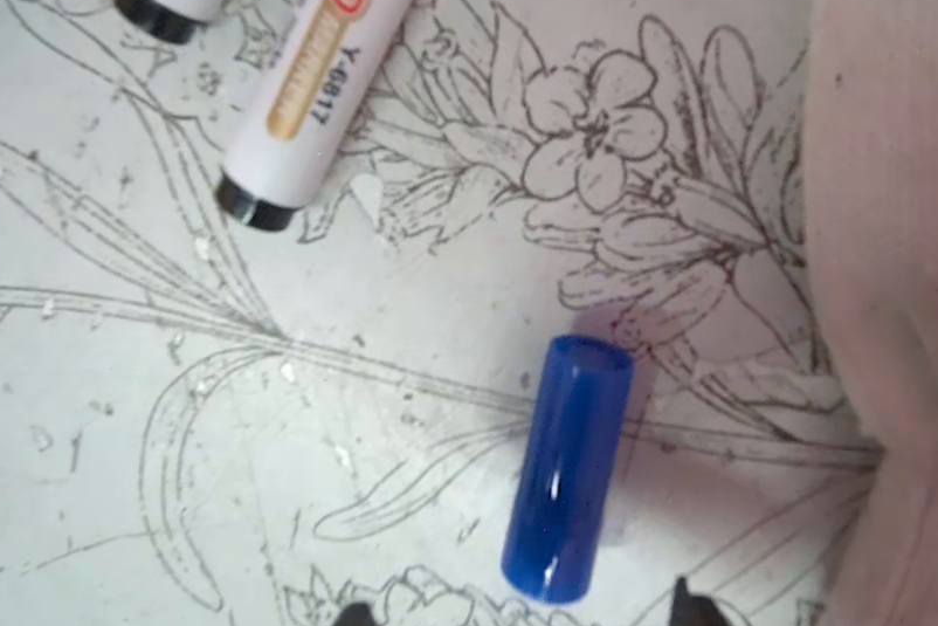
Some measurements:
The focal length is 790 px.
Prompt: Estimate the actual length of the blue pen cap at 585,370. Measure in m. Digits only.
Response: 0.04

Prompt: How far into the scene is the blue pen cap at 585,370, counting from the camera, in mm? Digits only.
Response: 109

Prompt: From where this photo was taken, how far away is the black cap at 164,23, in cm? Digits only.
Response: 11

